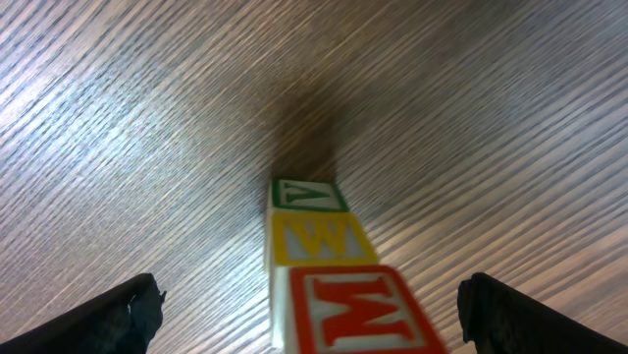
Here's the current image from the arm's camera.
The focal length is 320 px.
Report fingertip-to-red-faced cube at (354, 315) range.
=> about 2.9 centimetres
